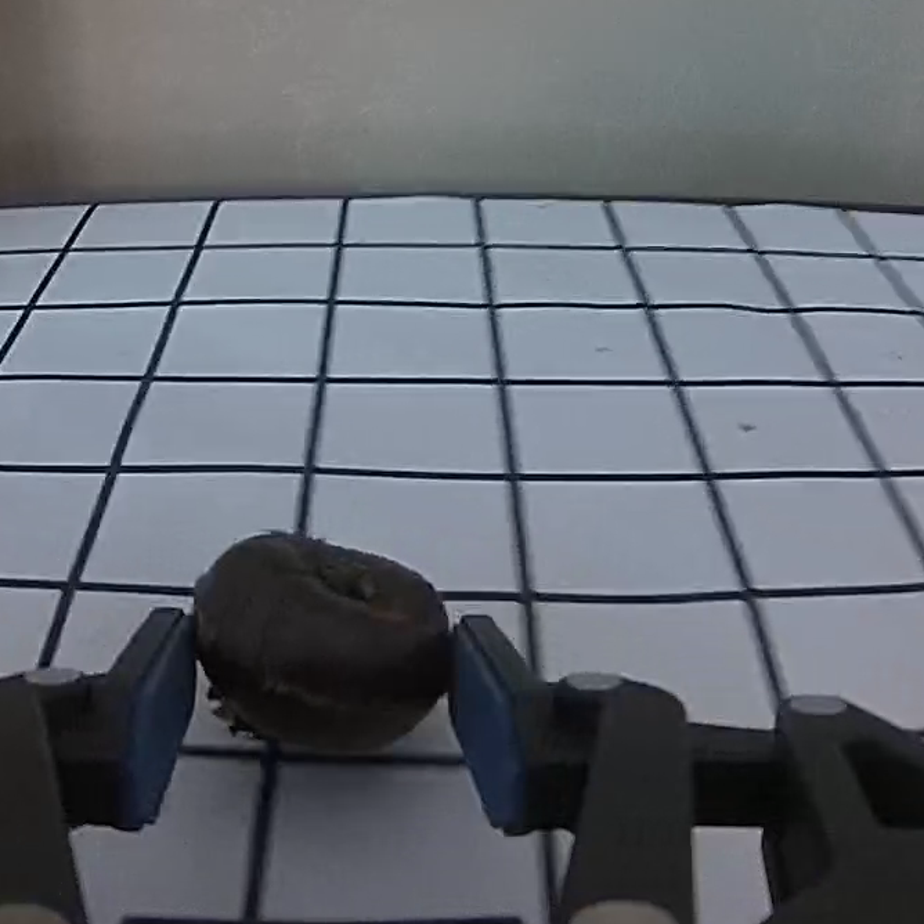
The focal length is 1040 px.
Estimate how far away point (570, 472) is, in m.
0.235
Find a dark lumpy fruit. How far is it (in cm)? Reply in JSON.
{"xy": [321, 649], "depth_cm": 13.4}
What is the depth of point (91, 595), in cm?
20.8
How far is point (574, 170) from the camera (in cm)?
39.9
